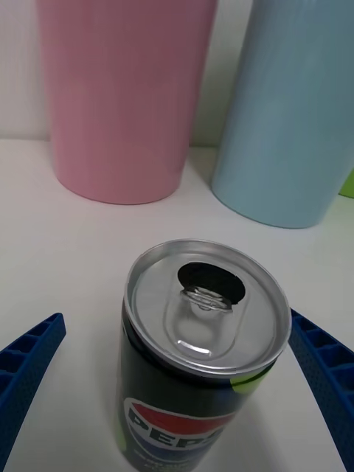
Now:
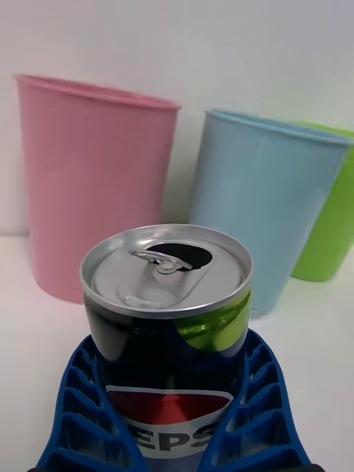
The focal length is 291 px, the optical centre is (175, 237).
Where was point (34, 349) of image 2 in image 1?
[62, 238]
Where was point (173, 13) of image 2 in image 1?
out of view
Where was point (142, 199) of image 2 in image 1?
[184, 63]
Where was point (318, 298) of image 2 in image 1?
out of view
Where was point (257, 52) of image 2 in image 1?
out of view
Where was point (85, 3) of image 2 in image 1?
out of view
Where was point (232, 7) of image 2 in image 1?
out of view
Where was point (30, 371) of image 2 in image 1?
[60, 257]
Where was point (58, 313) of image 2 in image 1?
[86, 208]
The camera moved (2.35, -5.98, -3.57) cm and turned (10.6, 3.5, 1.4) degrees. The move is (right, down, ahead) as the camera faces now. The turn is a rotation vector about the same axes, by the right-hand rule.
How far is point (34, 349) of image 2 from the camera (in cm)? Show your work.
Match in image 1: (62, 238)
Lens distortion: small
With the camera's turn undone = (62, 238) rotated by (-10.6, -3.5, -1.4) degrees = (39, 296)
Parallax in y = 296 − 349 = -53 px
Pixels from centre = 296 − 237 = 59 px
Depth = (focal length × move down − pixels from centre × move ahead) ÷ parallax = (291 × (-5.98) − 59 × (-3.57)) ÷ (-53) = (-1740.18 − (-210.63)) ÷ (-53) = -1529.55 ÷ (-53) = 28.9 cm
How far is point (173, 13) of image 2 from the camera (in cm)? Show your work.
Match in image 1: out of view, so can't triangulate
Depth by eye ≈ 36.4 cm
